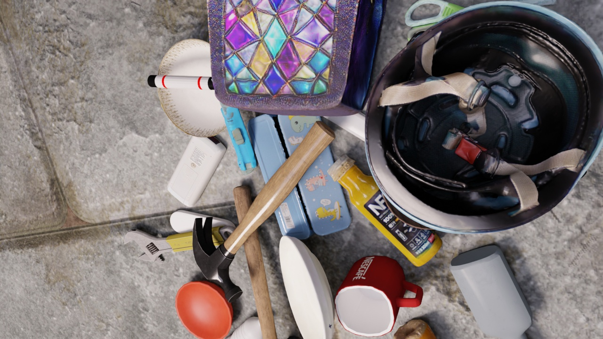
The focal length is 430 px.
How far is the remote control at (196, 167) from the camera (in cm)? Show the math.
Opposite edges: (214, 136), (178, 200)
Actual size across the view: about 12.6 cm
Size in pixels = sqrt((214 - 178)^2 + (200 - 136)^2) = 73 px
Depth = focal length * actual size / size in pixels = 430 * 12.6 / 73 = 74.2 cm
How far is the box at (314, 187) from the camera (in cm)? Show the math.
Opposite edges: (280, 116), (320, 235)
Actual size across the view: about 19.3 cm
Size in pixels = sqrt((320 - 280)^2 + (235 - 116)^2) = 126 px
Depth = focal length * actual size / size in pixels = 430 * 19.3 / 126 = 65.9 cm
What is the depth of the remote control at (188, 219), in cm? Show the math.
Opposite edges: (170, 224), (234, 224)
Actual size across the view: about 11.6 cm
Size in pixels = 234 - 170 = 64 px
Depth = focal length * actual size / size in pixels = 430 * 11.6 / 64 = 77.9 cm
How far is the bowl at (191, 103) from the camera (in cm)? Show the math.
Opposite edges: (183, 39), (202, 137)
Actual size across the view: about 15.5 cm
Size in pixels = sqrt((202 - 183)^2 + (137 - 39)^2) = 100 px
Depth = focal length * actual size / size in pixels = 430 * 15.5 / 100 = 66.7 cm
